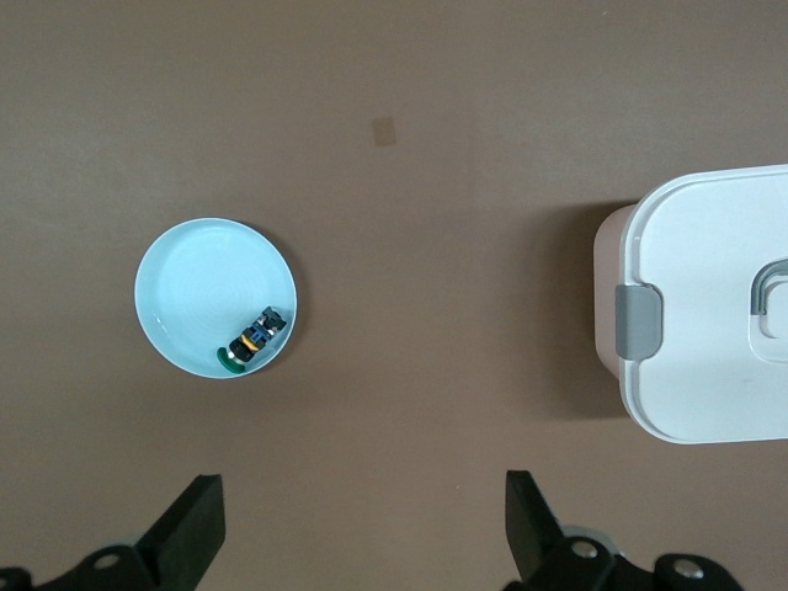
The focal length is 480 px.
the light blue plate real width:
0.188 meters
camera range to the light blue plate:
0.554 meters
